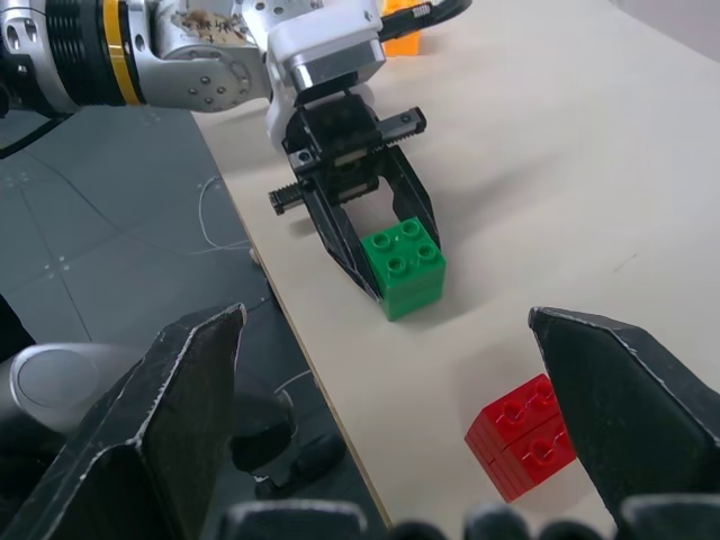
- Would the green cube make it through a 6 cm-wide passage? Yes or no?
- Yes
